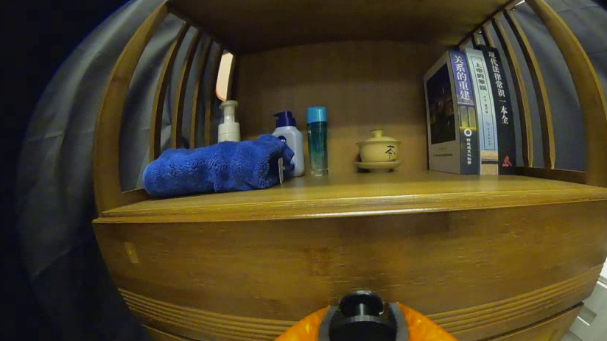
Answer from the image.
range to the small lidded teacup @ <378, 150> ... 38.7 centimeters
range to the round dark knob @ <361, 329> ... 9.0 centimeters
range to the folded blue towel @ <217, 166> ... 23.1 centimeters
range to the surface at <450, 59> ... 28.7 centimeters
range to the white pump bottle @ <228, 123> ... 43.6 centimeters
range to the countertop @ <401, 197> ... 13.2 centimeters
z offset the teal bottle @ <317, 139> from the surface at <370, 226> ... 29.1 centimeters
